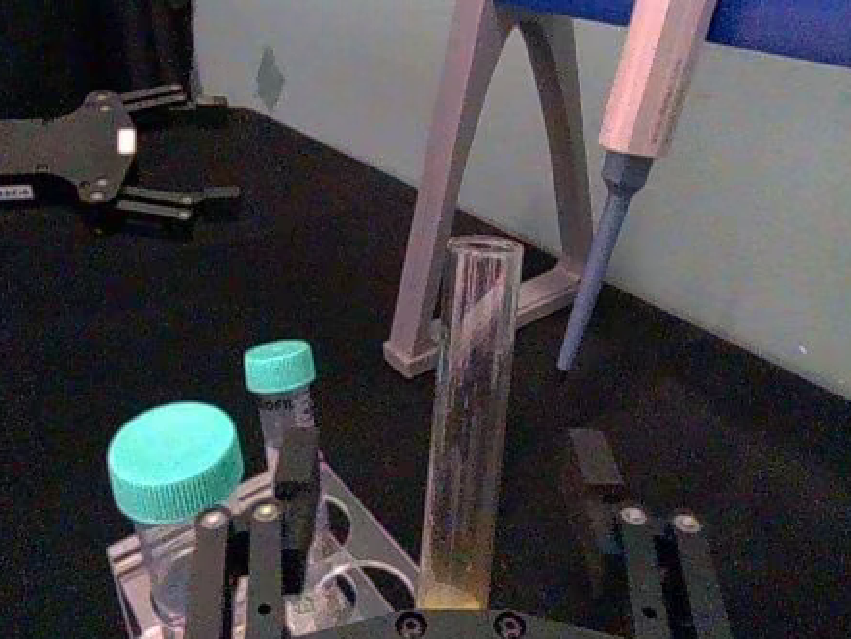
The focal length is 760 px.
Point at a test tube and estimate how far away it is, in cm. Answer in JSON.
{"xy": [484, 264], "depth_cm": 17.5}
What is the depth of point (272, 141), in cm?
80.2
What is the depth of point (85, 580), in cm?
30.8
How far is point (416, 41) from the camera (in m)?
0.632
